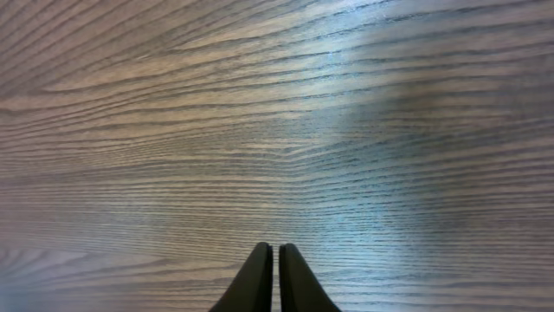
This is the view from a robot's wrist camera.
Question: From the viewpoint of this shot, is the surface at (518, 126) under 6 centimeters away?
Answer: no

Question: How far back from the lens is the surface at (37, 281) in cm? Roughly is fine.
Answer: 35 centimeters

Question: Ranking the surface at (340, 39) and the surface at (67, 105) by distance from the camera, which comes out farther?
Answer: the surface at (67, 105)

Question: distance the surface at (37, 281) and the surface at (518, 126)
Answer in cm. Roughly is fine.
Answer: 50 centimeters

